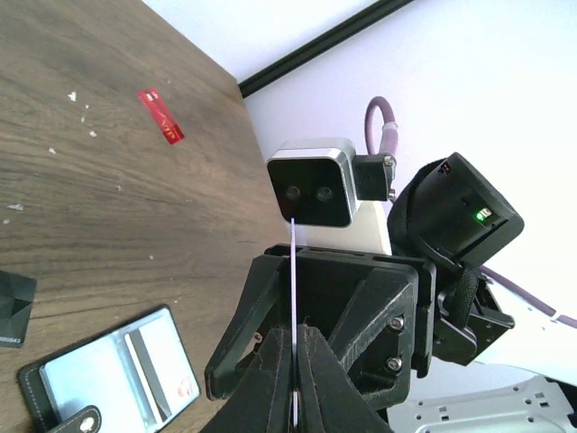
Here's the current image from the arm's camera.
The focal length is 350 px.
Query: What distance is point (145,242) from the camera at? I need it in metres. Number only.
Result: 0.399
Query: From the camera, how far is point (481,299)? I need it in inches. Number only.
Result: 11.4
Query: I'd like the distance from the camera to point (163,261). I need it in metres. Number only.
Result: 0.413
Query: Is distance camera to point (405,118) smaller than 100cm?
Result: Yes.
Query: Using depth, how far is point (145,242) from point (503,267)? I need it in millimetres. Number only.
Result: 660
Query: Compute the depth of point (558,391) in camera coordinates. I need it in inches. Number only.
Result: 14.8
